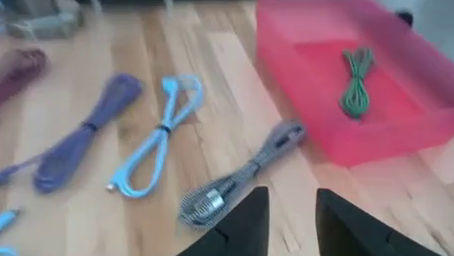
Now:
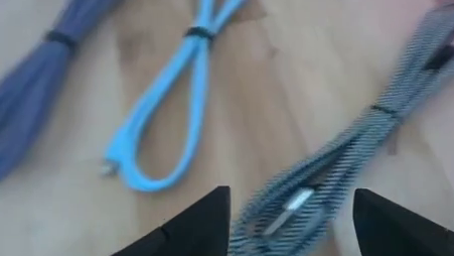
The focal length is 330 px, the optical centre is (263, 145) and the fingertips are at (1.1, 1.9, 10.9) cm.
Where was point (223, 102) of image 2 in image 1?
[173, 161]
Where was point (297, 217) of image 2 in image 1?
[209, 200]
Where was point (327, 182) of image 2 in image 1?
[224, 188]
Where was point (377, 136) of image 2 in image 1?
[247, 173]
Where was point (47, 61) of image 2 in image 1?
[83, 136]
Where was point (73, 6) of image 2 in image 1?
[96, 111]
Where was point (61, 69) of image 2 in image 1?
[89, 140]
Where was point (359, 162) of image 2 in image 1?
[240, 181]
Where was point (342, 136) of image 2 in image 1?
[230, 173]
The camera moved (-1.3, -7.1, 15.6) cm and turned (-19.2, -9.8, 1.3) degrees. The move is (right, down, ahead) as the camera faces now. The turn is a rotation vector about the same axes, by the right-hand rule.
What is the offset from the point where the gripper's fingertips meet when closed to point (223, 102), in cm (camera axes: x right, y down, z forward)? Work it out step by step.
In image 1: (173, 161)
Lens distortion: small
With the camera's turn undone = (173, 161) rotated by (19.2, 9.8, -1.3) degrees = (229, 50)
Shift in y = 50 - 102 = -52 px
Pixels from centre = 50 - 145 = -95 px
Depth = (focal length * move down - pixels from centre * move ahead) / shift = (330 * (-7.1) - (-95) * 15.6) / (-52) = (-2343 - (-1482)) / (-52) = -861 / (-52) = 16.6 cm
Right of the camera = (x - centre x) * depth / focal length = (223 - 263) * 16.6 / 330 = -2.0 cm
Down from the camera = (y - centre y) * depth / focal length = (102 - 145) * 16.6 / 330 = -2.2 cm
From the fingertips = (right, down, depth) - fingertips = (-2.0, -2.2, 16.6) - (1.1, 1.9, 10.9) = (-3.1, -4.1, 5.7) cm
Would closing now pinch that exact spot? no
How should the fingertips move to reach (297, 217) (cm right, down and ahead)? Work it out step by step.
In image 1: (209, 200)
Lens distortion: small
With the camera's turn undone = (209, 200) rotated by (19.2, 9.8, -1.3) degrees = (266, 89)
Shift in y = 89 - 217 = -128 px
Pixels from centre = 89 - 145 = -56 px
Depth = (focal length * move down - pixels from centre * move ahead) / shift = (330 * (-7.1) - (-56) * 15.6) / (-128) = (-2343 - (-873.6)) / (-128) = -1469.4 / (-128) = 11.5 cm
Right of the camera = (x - centre x) * depth / focal length = (297 - 263) * 11.5 / 330 = 1.2 cm
Down from the camera = (y - centre y) * depth / focal length = (217 - 145) * 11.5 / 330 = 2.5 cm
From the fingertips = (right, down, depth) - fingertips = (1.2, 2.5, 11.5) - (1.1, 1.9, 10.9) = (0.1, 0.6, 0.6) cm
Would closing now pinch that exact spot? yes
